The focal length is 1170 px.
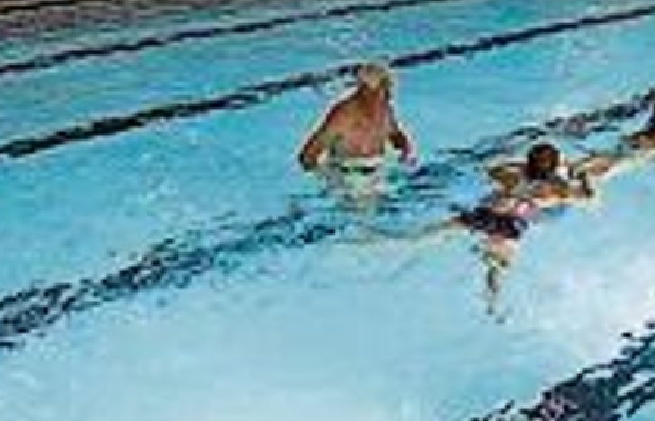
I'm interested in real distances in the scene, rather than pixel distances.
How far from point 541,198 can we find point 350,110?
91cm

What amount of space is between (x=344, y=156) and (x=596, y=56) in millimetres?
3436

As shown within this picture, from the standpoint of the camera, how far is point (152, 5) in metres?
9.14

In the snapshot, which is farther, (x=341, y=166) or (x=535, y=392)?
(x=341, y=166)

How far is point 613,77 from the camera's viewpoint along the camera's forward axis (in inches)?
296

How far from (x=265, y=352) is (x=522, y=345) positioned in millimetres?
880

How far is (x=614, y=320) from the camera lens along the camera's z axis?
424cm

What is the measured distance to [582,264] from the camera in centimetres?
471

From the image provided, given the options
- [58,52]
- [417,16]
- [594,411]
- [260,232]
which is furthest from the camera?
[417,16]

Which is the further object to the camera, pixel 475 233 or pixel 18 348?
pixel 475 233

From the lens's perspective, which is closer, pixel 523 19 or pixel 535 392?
pixel 535 392

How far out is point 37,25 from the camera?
8259 mm

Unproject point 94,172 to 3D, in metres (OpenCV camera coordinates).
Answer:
(-1.11, -0.18, 5.55)

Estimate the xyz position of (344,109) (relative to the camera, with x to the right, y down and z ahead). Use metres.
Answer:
(0.07, -0.43, 5.02)

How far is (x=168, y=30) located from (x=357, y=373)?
501 centimetres

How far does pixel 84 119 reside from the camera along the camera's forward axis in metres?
6.31

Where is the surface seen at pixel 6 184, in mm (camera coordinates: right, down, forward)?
(-1487, -123, 5356)

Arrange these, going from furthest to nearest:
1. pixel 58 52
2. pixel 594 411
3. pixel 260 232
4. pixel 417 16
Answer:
pixel 417 16 → pixel 58 52 → pixel 260 232 → pixel 594 411

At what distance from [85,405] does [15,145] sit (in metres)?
2.61

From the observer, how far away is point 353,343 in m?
4.02

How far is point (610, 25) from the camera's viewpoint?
29.5 feet

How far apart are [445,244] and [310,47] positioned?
349 centimetres

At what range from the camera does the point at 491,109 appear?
268 inches
